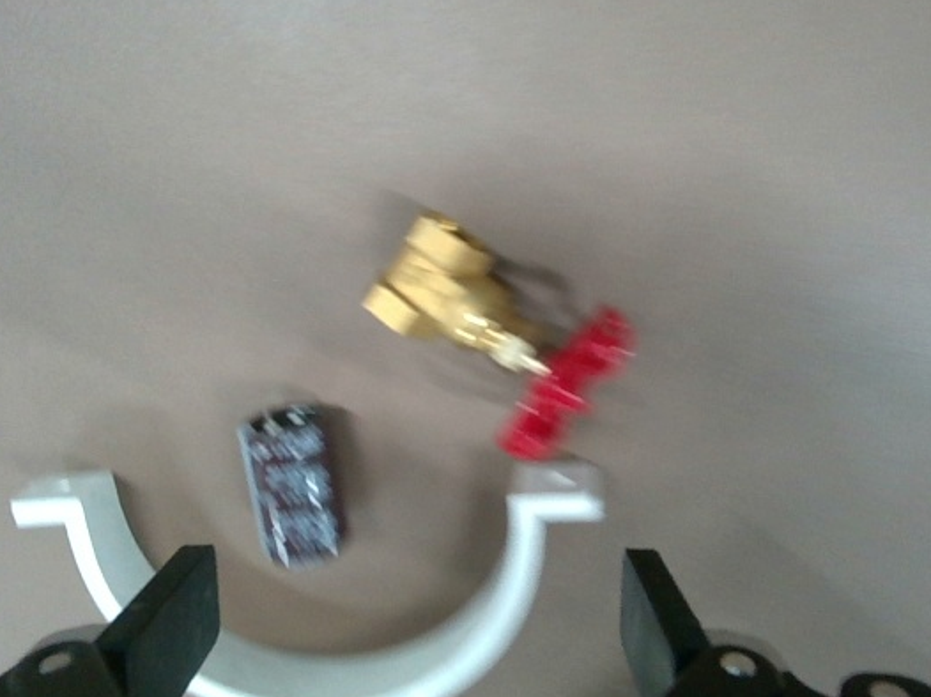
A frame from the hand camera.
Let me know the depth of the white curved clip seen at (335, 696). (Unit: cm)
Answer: 24.8 cm
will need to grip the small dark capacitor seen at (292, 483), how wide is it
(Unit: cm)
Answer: 2.9 cm
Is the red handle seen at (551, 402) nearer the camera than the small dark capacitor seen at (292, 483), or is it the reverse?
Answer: the red handle
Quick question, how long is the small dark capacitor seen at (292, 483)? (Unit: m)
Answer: 0.052 m
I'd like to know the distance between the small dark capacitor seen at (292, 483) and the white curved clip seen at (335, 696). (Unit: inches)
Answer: 3.5 in
